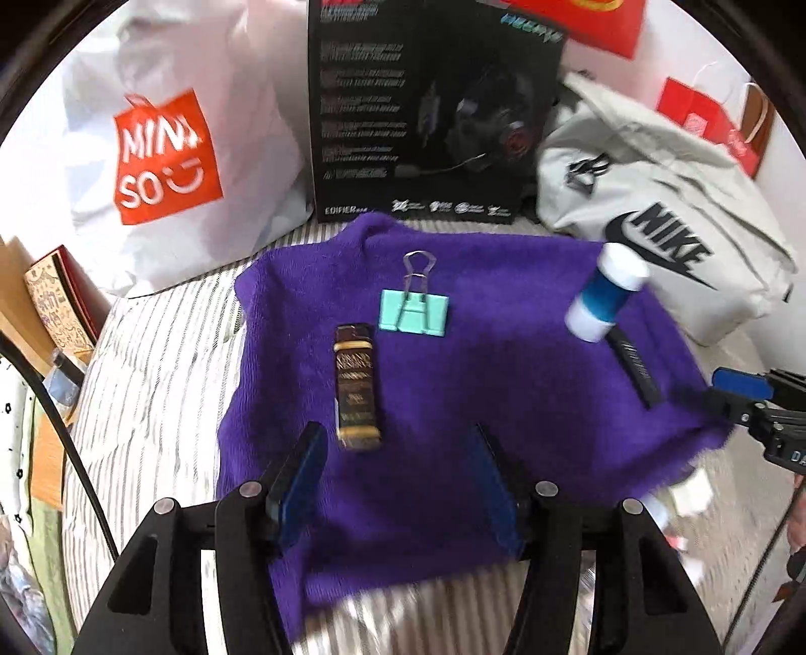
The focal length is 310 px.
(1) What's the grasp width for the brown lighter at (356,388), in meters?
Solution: 0.022m
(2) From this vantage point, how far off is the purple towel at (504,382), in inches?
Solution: Depth: 7.3in.
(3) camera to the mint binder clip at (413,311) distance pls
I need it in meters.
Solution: The depth is 0.195m.
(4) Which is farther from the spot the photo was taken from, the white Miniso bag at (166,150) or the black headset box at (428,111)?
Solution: It would be the black headset box.
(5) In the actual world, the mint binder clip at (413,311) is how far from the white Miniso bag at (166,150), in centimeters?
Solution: They're about 19.1cm apart.
